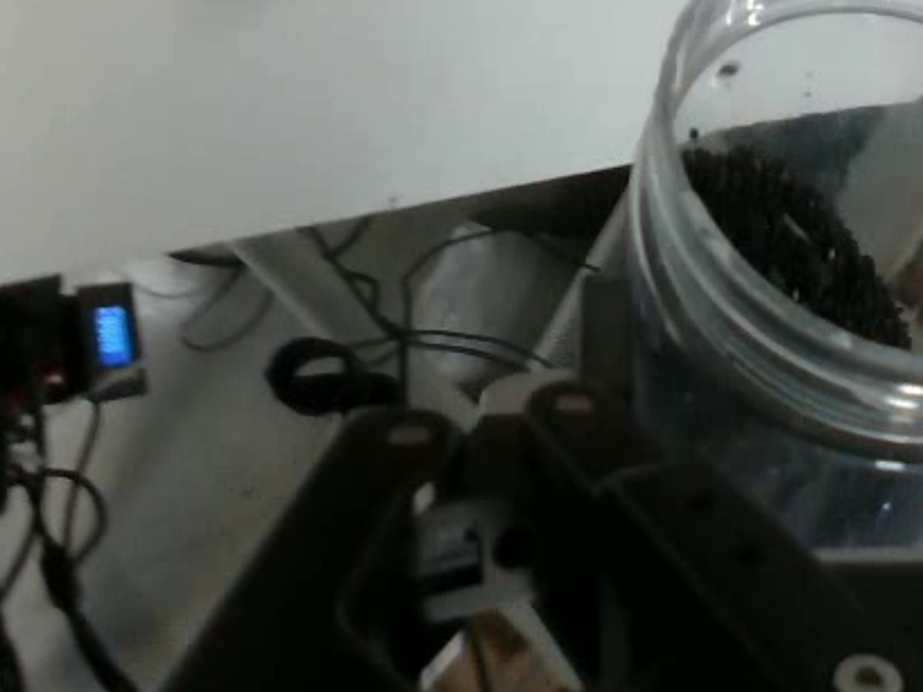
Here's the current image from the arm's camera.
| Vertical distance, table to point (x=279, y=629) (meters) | 0.196 |
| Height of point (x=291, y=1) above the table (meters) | 0.000 |
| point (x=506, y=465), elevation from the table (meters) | 0.190 |
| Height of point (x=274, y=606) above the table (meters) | 0.194 |
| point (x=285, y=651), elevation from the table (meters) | 0.199 |
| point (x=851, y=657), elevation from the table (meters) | 0.231 |
